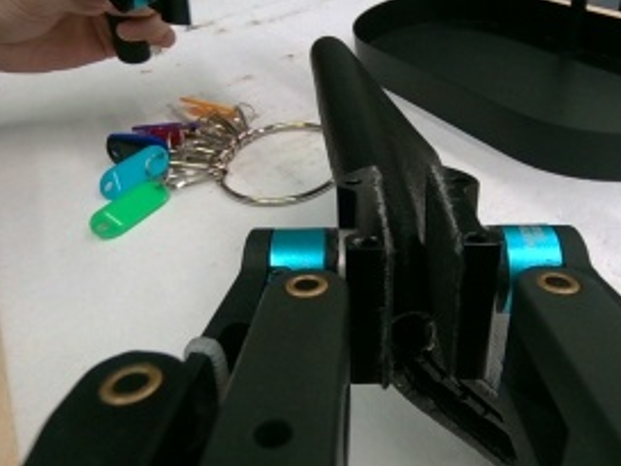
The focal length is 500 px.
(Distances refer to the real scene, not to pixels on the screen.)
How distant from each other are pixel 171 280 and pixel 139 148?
117mm

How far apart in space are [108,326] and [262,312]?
0.19 metres

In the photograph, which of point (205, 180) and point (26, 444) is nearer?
point (26, 444)

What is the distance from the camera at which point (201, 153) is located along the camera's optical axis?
0.32 m

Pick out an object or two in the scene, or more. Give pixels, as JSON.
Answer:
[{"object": "case", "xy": [383, 169]}]

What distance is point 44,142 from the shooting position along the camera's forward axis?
395 mm

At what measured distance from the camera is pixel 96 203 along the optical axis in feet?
1.04

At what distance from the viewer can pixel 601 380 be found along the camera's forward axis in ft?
0.17

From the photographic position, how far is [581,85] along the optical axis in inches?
13.24

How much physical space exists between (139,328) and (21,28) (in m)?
0.25

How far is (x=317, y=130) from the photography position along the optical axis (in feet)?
1.12

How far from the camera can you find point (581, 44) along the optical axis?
0.37 meters

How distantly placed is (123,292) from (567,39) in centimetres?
36.3

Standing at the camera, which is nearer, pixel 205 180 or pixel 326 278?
pixel 326 278

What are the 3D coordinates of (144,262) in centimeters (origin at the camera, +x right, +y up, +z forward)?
(-8.5, -1.5, 26.5)

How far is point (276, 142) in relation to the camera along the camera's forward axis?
1.116ft

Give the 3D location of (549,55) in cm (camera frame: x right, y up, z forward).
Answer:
(19.2, 14.3, 38.0)
